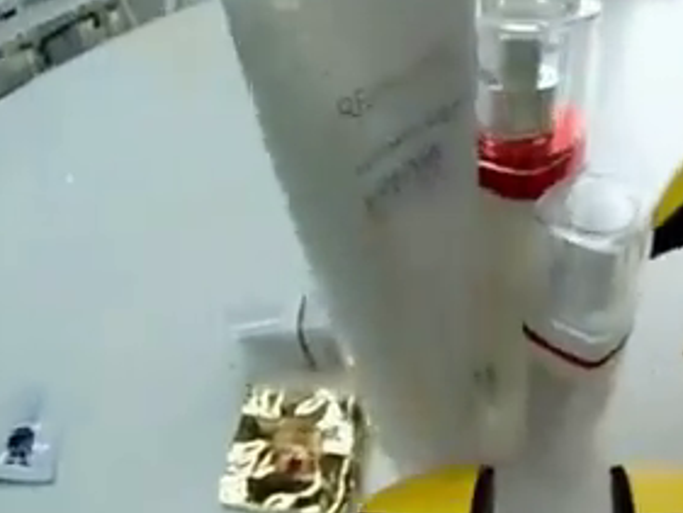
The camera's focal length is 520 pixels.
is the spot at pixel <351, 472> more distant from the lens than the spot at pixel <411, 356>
Yes.
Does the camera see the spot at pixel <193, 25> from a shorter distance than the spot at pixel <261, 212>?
No.
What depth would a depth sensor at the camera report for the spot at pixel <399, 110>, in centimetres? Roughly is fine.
9 centimetres.
